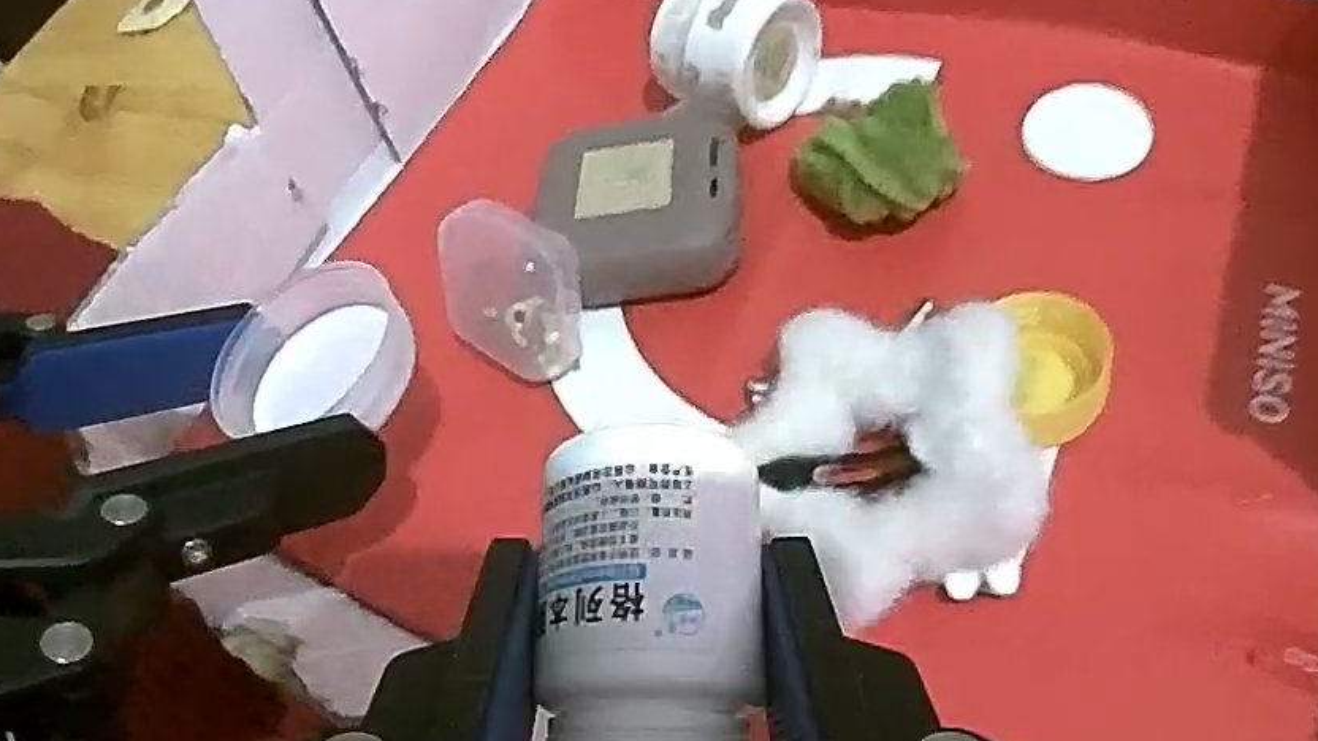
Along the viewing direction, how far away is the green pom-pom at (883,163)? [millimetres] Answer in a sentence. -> From the lens, the green pom-pom at (883,163) is about 201 millimeters away.
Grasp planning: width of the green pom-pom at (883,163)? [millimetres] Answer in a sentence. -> From the image, the width of the green pom-pom at (883,163) is estimated at 35 millimeters.
